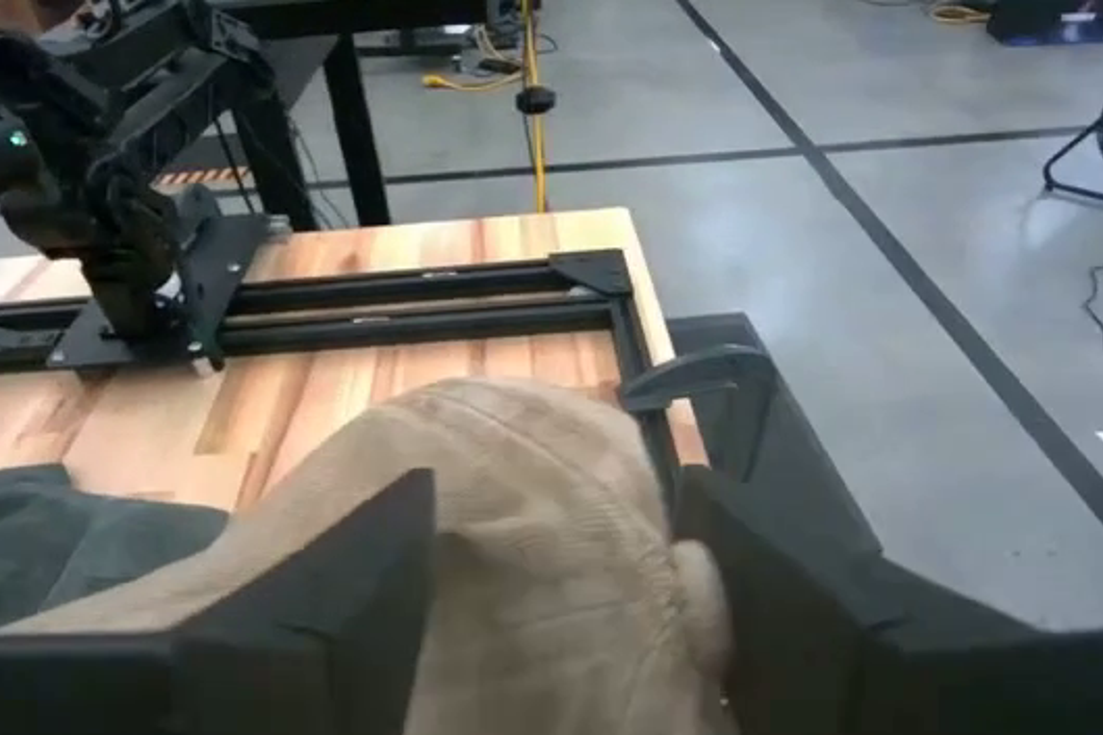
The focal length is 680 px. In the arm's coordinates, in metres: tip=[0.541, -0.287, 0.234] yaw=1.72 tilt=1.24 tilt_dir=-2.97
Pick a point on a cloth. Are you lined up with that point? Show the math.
Cloth: at (1, 544)
Spot straight below the gripper: below the picture
Offset right in the picture: about -0.266 m
Offset up in the picture: about 0.128 m
Picture right, in the arm's axes = (cos(yaw), sin(yaw)) = (cos(1.72), sin(1.72)) = (-0.149, 0.989)
Picture up, in the arm's axes = (-sin(yaw), cos(yaw)) = (-0.989, -0.149)
Move = offset right * picture right + offset up * picture up = -0.266 * (-0.149, 0.989) + 0.128 * (-0.989, -0.149) = (-0.087, -0.282) m
New position = tip + move = (0.541, -0.287) + (-0.087, -0.282) = (0.454, -0.569) m
Length of the move = sqrt((-0.087)^2 + (-0.282)^2) = 0.295 m
Lined up (within 0.02 m)? 0.295 >= 0.02, so no
